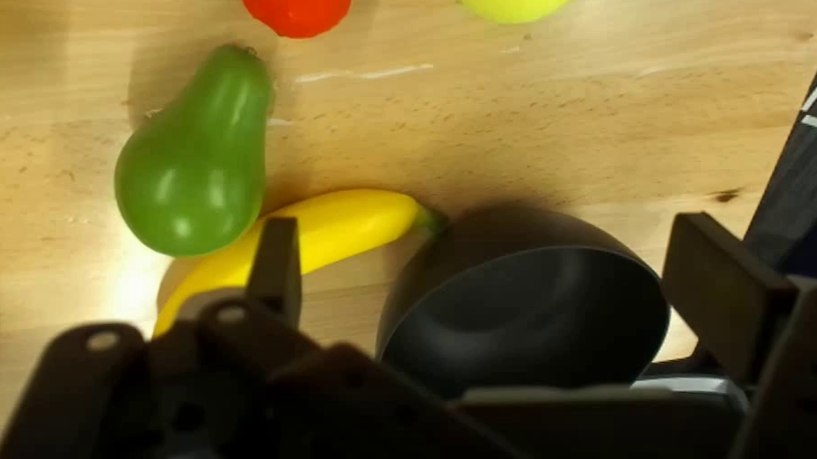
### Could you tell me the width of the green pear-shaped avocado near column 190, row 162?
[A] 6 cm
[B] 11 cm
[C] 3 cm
A

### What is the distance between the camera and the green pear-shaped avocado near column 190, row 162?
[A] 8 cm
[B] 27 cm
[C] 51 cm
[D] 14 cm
B

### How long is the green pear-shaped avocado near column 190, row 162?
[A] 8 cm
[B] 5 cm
A

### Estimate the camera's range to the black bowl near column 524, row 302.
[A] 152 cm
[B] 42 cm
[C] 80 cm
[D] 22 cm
B

